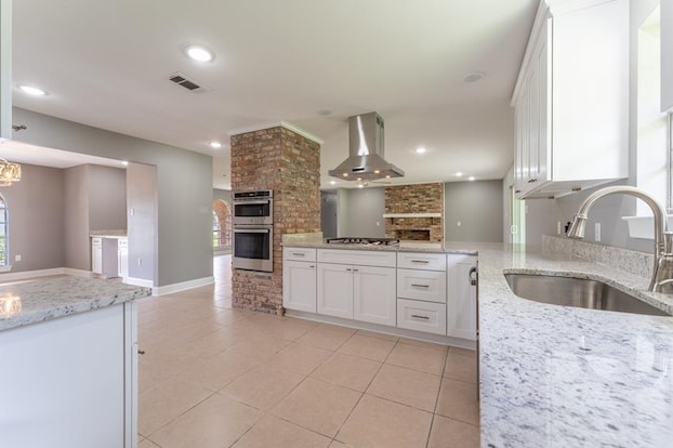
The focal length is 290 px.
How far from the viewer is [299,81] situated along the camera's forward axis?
2.50 metres

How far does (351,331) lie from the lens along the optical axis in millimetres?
3068

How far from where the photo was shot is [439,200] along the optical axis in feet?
28.3

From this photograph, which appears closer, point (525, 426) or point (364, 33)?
point (525, 426)

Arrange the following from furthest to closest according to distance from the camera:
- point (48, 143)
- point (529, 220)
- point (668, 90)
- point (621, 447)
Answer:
point (529, 220) > point (48, 143) > point (668, 90) > point (621, 447)

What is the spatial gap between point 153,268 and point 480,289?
477 cm

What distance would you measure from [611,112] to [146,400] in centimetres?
318

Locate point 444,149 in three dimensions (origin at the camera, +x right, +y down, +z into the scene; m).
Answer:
(1.85, -1.28, 4.94)

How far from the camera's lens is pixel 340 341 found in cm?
281

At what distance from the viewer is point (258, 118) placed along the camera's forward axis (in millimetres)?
3356

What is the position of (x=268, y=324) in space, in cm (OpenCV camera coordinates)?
(-77, 114, 327)

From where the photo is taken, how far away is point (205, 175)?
515 centimetres

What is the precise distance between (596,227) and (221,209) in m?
10.8

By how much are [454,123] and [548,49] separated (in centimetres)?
215

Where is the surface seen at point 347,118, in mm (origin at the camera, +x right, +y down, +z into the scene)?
(134, -1263, 3415)

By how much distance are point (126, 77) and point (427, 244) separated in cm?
326

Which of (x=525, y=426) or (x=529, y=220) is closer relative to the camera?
(x=525, y=426)

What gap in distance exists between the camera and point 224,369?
226cm

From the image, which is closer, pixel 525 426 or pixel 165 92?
pixel 525 426

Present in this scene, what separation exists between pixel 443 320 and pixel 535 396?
2.44 metres

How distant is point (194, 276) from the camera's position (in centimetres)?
494

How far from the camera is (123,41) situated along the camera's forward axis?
6.26 feet

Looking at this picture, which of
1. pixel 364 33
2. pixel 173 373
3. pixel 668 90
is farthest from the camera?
pixel 173 373
